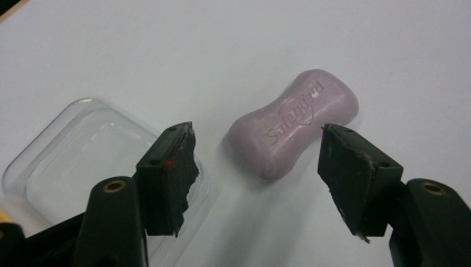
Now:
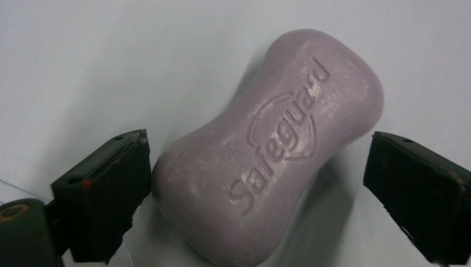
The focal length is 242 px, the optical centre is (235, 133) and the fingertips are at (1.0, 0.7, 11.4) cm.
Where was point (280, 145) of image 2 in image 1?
[294, 117]
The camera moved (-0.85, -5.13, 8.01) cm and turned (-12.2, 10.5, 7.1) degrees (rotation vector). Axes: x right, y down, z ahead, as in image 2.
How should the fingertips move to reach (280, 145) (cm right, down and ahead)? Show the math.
Same point in image 1: (294, 117)
Lens distortion: small
Without the rotation = (294, 117) rotated by (12.2, -10.5, -7.1) degrees = (244, 60)
Disparity in y = 60 − 145 = -85 px
Pixels from centre = 60 − 133 = -73 px
Depth = (focal length × move down − pixels from centre × move ahead) / disparity = (242 × (-5.13) − (-73) × 8.01) / (-85) = (-1241.46 − (-584.73)) / (-85) = -656.73 / (-85) = 7.7 cm
Right of the camera = (x − centre x) × depth / focal length = (280 − 235) × 7.7 / 242 = 1.4 cm
Down from the camera = (y − centre y) × depth / focal length = (145 − 133) × 7.7 / 242 = 0.4 cm
Offset = (right, down, depth) − fingertips = (1.4, 0.4, 7.7) − (1.0, 0.7, 11.4) = (0.4, -0.3, -3.7) cm
Between the fingers? maybe
